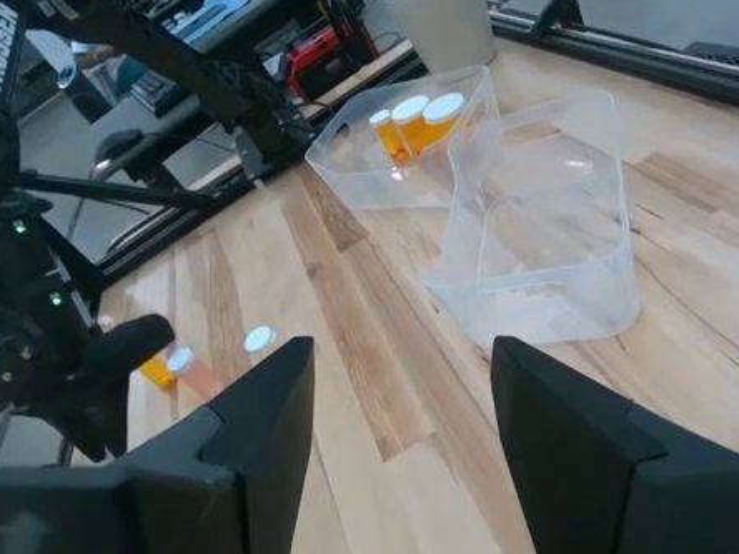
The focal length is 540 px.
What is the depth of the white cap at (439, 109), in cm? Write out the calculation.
Actual span ≈ 4.2 cm
Edges: (425, 115), (464, 100)
Span in pixels = √((464 - 425)² + (115 - 100)²) = 42 px
Depth = focal length × actual span / span in pixels = 540 × 4.2 / 42 = 54.0 cm
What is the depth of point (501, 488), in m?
0.329
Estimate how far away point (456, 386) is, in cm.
39.8
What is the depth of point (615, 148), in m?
0.489
